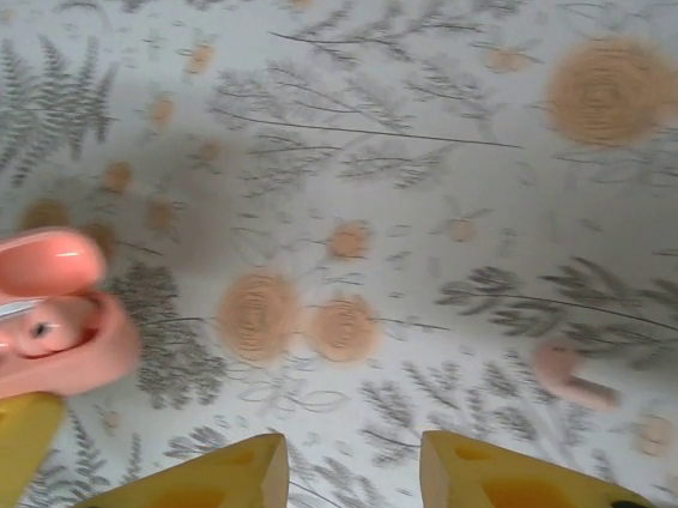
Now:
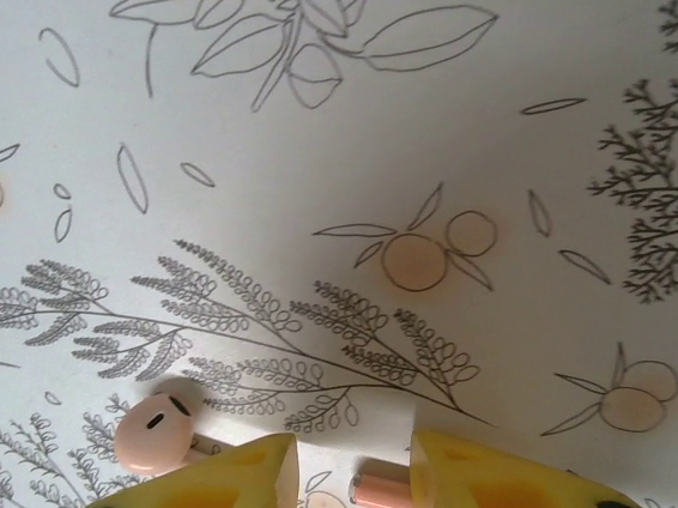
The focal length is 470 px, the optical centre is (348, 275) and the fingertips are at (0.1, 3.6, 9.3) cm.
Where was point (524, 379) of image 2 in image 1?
out of view
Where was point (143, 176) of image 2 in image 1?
[558, 226]
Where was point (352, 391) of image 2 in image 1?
[677, 343]
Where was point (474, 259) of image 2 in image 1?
out of view
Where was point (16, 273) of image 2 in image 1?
[465, 273]
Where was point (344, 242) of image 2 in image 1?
[674, 258]
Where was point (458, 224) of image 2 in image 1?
out of view
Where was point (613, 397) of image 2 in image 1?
out of view
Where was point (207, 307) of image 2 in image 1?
[587, 292]
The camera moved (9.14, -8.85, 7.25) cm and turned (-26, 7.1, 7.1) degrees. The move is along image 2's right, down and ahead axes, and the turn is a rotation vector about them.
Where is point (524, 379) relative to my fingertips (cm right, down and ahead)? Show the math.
In image 1: out of view, so can't triangulate
Depth ~ 8.7 cm
Right of the camera = (x - centre x) * depth / focal length = (524 - 348) * 8.7 / 470 = 3.3 cm
Down from the camera = (y - centre y) * depth / focal length = (379 - 275) * 8.7 / 470 = 1.9 cm
From the fingertips = (right, down, depth) - fingertips = (3.3, 1.9, 8.7) - (0.1, 3.6, 9.3) = (3.2, -1.7, -0.6) cm
Would closing now pinch that exact spot? maybe
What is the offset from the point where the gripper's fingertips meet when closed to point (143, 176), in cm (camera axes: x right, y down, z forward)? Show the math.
In image 1: (558, 226)
Lens distortion: small
With the camera's turn undone = (558, 226) rotated by (26, -7.1, -7.1) degrees = (499, -36)
Shift in x = 499 - 143 = 356 px
Pixels from centre = 499 - 348 = 151 px
Depth = (focal length * move right - pixels from centre * move ahead) / shift = (470 * 9.14 - 151 * 7.25) / 356 = (4295.8 - 1094.75) / 356 = 3201.05 / 356 = 9.0 cm
Right of the camera = (x - centre x) * depth / focal length = (143 - 348) * 9.0 / 470 = -3.9 cm
Down from the camera = (y - centre y) * depth / focal length = (176 - 275) * 9.0 / 470 = -1.9 cm
From the fingertips = (right, down, depth) - fingertips = (-3.9, -1.9, 9.0) - (0.1, 3.6, 9.3) = (-4.0, -5.5, -0.3) cm
Would closing now pinch that exact spot? no
